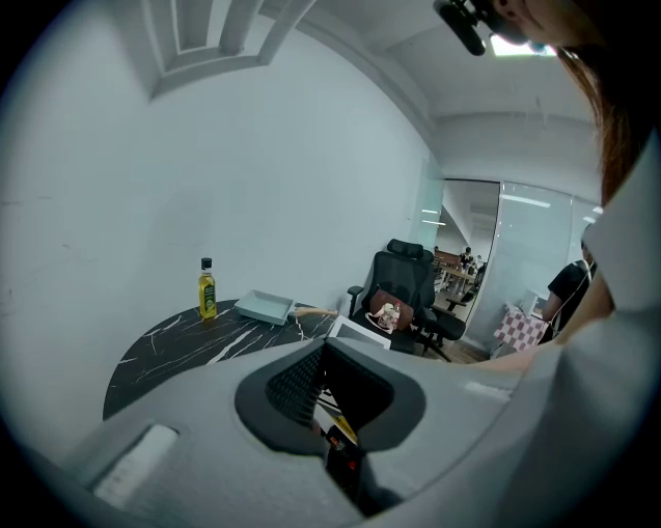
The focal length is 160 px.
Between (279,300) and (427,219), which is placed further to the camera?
(427,219)

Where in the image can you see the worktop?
(165,346)

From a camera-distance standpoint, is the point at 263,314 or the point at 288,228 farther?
the point at 288,228

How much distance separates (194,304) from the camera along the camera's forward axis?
2.239 ft

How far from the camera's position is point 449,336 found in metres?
1.215

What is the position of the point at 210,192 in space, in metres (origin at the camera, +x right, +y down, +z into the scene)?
(-0.578, -0.345, 0.601)

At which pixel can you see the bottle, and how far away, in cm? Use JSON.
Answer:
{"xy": [207, 288], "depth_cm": 42.6}

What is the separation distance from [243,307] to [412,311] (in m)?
1.250

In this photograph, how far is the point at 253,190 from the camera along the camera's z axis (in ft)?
2.373

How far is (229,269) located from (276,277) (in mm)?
284

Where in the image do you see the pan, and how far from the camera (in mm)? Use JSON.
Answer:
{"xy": [265, 306], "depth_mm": 622}

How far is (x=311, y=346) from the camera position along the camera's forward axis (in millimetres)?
92

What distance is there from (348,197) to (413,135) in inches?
54.46

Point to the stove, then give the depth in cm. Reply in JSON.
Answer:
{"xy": [359, 331], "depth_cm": 15.7}

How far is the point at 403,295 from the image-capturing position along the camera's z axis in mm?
1365

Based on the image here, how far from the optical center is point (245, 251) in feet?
2.597

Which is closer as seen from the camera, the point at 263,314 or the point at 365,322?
the point at 263,314

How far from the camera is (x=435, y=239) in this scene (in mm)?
2351

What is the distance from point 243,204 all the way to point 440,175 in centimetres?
281.6

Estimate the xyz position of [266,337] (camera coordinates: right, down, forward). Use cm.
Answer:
(-20.6, 23.8, 45.6)

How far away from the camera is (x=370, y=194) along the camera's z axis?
1237 millimetres
